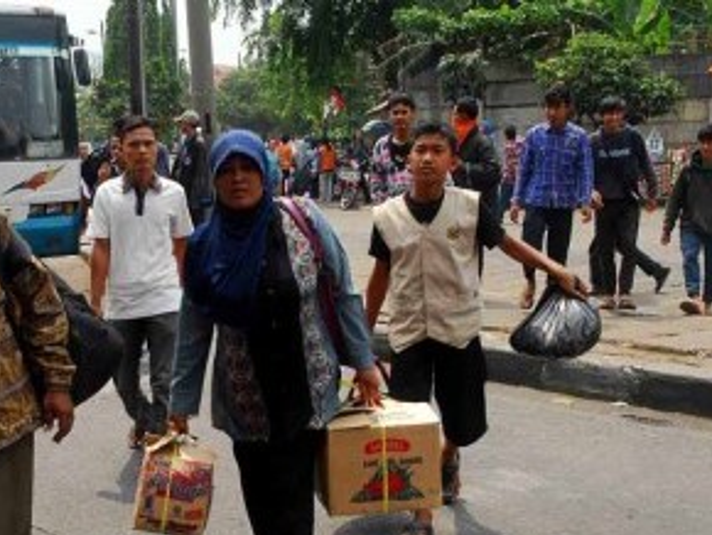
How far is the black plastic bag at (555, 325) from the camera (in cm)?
444.5
